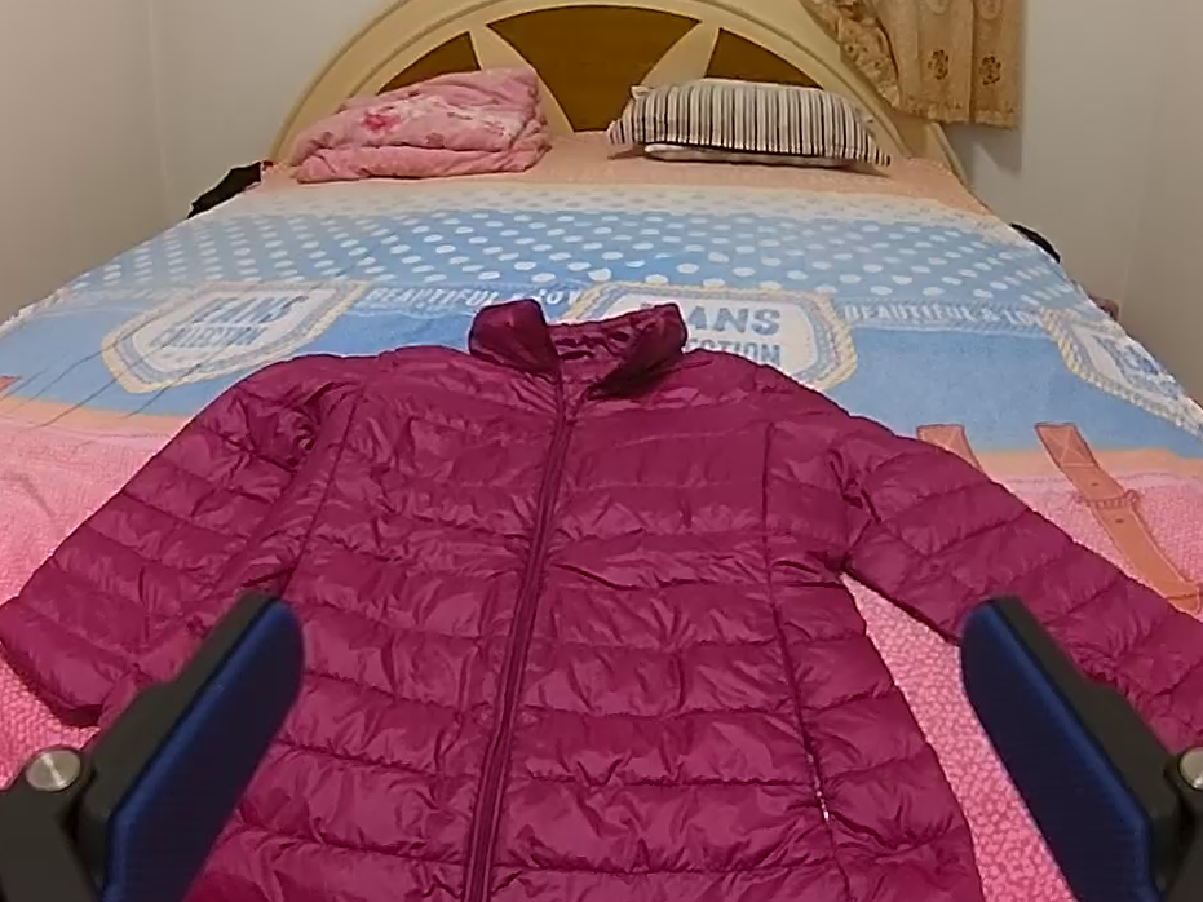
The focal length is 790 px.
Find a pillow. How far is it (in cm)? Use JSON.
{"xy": [753, 124], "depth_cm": 170.0}
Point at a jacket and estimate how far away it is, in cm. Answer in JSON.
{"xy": [573, 631], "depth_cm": 43.2}
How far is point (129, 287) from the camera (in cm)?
104.0
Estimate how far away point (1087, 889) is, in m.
0.066
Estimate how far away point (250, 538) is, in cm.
48.1
